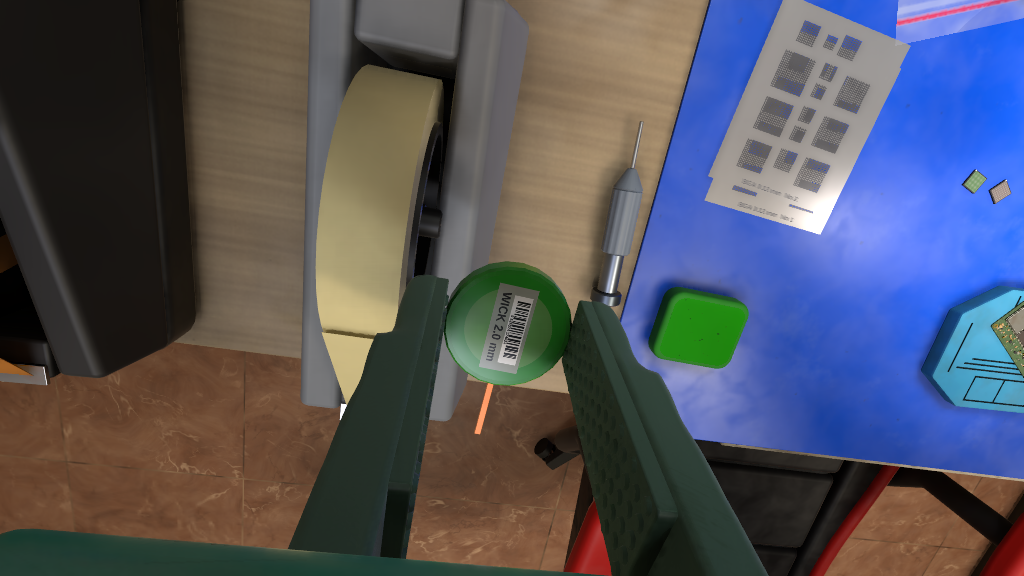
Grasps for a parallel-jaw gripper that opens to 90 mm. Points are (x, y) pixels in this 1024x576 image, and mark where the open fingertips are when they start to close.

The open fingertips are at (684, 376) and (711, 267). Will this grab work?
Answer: Yes

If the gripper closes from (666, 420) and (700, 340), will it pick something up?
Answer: No

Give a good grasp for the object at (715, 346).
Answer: [[638, 313], [745, 334]]

